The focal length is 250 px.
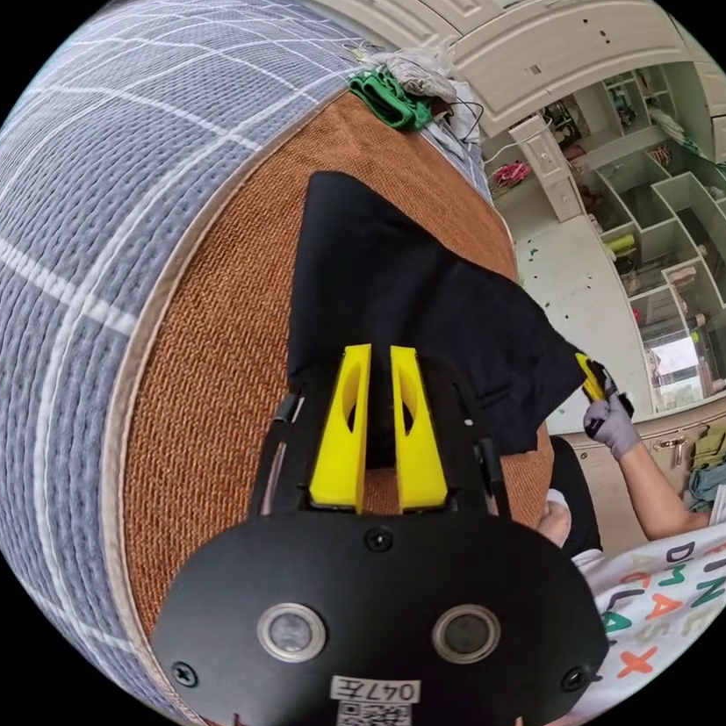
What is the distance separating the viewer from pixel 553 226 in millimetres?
1998

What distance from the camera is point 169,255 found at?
0.188 meters

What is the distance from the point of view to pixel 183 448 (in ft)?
0.563

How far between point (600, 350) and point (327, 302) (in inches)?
97.08

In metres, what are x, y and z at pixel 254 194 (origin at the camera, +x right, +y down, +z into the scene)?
(-0.144, -0.211, 0.257)

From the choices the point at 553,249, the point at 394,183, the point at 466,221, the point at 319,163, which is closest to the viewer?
the point at 319,163

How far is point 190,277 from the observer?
7.93 inches

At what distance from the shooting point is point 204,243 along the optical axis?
0.697 feet

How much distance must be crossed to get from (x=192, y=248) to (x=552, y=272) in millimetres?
2936

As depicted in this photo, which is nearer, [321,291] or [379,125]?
[321,291]

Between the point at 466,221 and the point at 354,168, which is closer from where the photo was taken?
the point at 354,168

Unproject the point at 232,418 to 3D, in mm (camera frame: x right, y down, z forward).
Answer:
(-117, 50, 205)

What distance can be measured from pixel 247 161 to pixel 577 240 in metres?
2.987

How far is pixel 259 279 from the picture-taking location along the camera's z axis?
24.9 centimetres

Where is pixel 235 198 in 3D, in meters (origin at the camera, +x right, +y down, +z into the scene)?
(-0.158, -0.194, 0.239)

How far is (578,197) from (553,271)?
2.828 feet

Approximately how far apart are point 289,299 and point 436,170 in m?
0.757

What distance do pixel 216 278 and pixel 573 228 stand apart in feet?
10.341

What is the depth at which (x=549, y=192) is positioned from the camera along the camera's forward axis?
1.588 m

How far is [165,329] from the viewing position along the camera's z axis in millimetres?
179

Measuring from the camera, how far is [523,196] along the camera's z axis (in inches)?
89.70

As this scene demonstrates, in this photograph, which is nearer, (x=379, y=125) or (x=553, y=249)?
(x=379, y=125)

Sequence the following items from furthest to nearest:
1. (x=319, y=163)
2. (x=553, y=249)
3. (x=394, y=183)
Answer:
1. (x=553, y=249)
2. (x=394, y=183)
3. (x=319, y=163)
